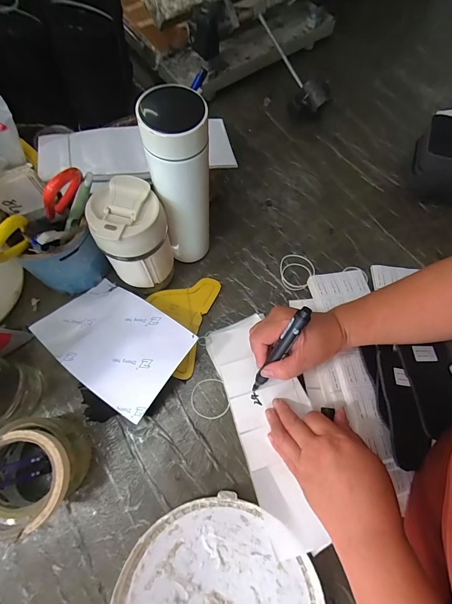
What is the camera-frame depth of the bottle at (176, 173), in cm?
36.8
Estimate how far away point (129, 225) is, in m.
0.35
